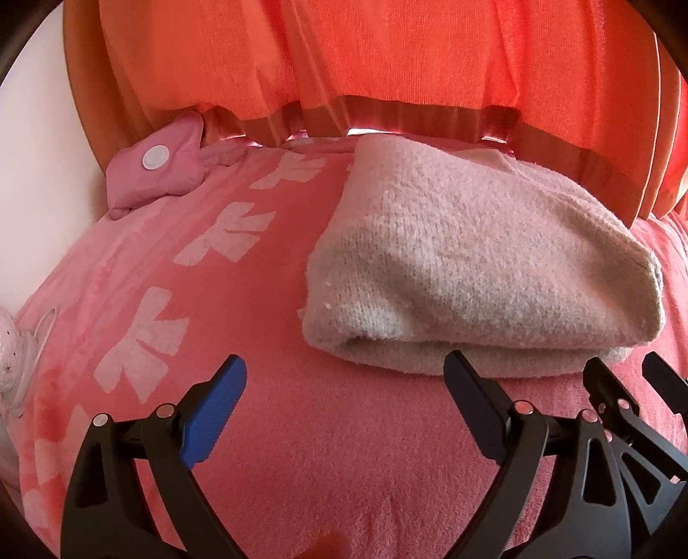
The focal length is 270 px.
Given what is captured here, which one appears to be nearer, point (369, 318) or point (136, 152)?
point (369, 318)

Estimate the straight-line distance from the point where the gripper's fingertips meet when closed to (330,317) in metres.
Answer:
0.02

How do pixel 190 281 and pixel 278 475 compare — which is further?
pixel 190 281

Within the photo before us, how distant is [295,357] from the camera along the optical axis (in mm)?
171

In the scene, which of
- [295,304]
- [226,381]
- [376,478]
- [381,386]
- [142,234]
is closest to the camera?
[226,381]

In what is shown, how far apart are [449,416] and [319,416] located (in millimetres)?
78

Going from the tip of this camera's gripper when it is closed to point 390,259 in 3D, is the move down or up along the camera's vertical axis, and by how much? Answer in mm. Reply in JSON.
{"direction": "up", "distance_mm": 44}

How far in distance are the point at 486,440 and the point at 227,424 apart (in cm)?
14.6

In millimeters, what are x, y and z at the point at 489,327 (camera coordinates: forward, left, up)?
(121, -73, -24)

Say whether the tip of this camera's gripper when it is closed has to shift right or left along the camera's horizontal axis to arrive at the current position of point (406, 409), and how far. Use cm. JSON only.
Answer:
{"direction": "right", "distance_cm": 3.7}

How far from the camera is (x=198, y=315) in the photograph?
0.20 meters

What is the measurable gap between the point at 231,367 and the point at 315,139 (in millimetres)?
412

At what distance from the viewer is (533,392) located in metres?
0.14

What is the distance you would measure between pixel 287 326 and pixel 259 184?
0.24m

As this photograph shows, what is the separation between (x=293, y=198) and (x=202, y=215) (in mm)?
129

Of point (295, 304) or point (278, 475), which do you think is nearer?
point (278, 475)

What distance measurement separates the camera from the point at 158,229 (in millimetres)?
303

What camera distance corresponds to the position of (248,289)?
0.22 metres

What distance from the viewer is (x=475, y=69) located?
242mm

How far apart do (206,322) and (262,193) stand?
19.6cm

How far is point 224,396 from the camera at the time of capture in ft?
0.29

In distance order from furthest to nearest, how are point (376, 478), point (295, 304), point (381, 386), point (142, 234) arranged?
point (142, 234), point (295, 304), point (381, 386), point (376, 478)

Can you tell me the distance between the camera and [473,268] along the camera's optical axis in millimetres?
125

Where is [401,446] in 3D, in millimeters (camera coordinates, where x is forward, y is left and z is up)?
(129, -32, -96)

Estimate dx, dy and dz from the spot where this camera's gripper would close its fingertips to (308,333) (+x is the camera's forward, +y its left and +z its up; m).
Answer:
(0.014, 0.021, 0.005)

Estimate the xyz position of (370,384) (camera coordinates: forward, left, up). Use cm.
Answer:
(15.7, -1.5, -6.5)

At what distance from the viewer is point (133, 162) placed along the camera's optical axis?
0.31 meters
